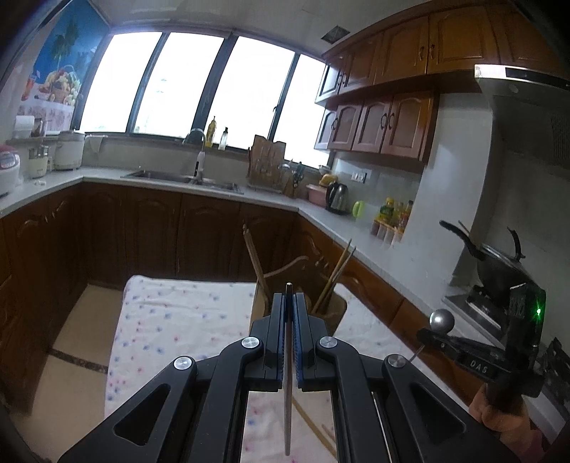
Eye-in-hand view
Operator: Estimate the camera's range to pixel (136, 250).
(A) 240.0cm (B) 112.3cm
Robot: (B) 112.3cm
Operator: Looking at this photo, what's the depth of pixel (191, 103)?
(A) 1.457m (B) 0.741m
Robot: (A) 1.457m
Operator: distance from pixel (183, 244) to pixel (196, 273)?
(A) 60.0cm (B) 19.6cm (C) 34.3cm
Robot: (B) 19.6cm
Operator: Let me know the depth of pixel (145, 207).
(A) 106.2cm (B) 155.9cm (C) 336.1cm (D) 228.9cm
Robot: (A) 106.2cm
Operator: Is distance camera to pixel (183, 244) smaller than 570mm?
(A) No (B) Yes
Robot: (A) No
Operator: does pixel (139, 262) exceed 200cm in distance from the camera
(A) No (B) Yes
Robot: (A) No
